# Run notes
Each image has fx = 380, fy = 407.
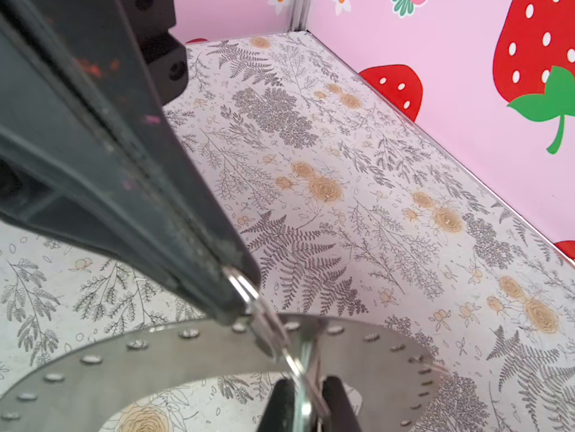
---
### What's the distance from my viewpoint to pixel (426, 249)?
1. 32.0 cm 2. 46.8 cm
2.

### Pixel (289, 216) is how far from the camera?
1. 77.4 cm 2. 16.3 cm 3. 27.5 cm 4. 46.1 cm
4.

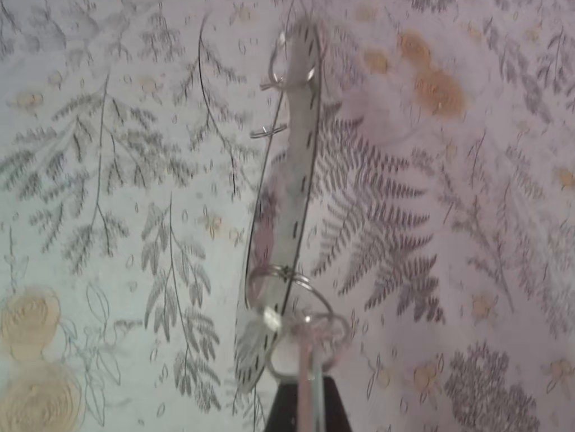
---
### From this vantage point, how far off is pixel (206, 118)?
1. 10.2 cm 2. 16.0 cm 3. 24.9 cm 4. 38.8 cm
3.

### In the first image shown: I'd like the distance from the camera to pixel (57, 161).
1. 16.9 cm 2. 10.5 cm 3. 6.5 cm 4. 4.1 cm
3.

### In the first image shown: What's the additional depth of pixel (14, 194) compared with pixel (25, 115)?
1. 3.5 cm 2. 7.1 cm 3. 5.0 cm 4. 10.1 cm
1.

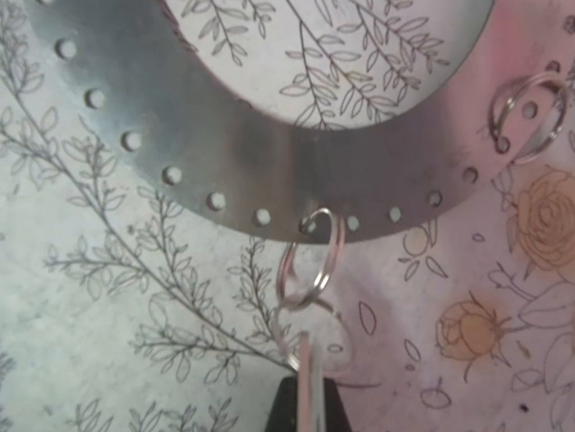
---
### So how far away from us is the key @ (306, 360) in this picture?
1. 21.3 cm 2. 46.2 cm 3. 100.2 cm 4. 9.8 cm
4.

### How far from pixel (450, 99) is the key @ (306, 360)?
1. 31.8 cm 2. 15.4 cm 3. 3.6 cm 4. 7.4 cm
4.

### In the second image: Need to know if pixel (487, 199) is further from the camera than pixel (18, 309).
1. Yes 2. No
1.

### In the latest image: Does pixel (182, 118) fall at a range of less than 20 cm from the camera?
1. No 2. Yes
2.

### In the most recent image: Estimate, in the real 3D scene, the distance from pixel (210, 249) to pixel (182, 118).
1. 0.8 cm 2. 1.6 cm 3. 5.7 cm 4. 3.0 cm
4.

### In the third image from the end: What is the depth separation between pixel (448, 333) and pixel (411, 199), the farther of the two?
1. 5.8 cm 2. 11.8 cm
2.

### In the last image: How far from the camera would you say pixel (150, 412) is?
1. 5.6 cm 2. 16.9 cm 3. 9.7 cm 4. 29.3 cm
3.

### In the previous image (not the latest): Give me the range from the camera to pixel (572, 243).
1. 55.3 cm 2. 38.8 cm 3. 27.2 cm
3.

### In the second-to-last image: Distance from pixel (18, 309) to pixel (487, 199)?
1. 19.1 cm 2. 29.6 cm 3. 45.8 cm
2.

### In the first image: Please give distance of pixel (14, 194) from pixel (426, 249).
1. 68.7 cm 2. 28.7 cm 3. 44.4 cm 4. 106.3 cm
3.

